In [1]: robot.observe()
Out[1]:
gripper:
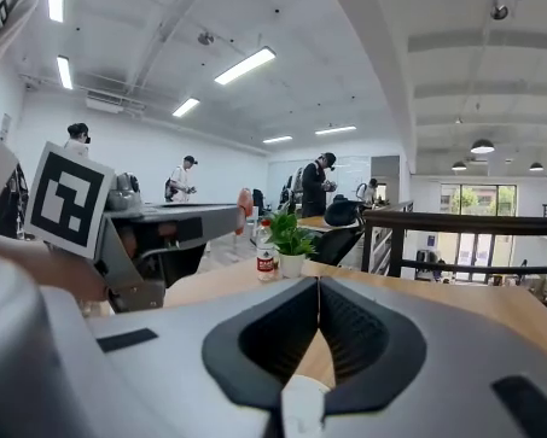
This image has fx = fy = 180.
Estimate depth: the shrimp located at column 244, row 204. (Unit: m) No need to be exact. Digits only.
0.2
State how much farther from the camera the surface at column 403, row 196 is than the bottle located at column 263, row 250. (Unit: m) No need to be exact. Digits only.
3.8
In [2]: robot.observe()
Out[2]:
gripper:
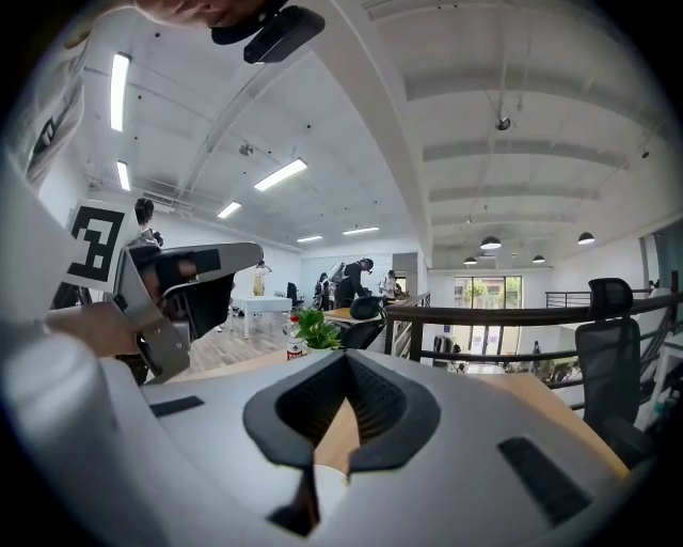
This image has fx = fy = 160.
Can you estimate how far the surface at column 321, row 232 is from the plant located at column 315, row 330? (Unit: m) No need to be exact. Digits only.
6.1
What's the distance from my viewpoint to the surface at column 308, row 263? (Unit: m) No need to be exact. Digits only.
6.4
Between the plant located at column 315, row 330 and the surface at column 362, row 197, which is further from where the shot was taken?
surface at column 362, row 197
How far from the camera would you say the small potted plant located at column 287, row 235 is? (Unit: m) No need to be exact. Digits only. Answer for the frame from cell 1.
0.7
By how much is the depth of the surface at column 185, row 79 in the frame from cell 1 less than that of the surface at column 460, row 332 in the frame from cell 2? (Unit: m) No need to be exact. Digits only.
2.5
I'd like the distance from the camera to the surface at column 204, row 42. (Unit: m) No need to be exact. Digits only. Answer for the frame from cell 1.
1.6
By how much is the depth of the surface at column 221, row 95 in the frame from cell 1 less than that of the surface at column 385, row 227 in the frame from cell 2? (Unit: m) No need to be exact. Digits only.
1.4
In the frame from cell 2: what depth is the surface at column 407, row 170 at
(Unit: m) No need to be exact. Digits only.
1.3
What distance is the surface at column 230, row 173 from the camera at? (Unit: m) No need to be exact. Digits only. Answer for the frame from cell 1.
6.2
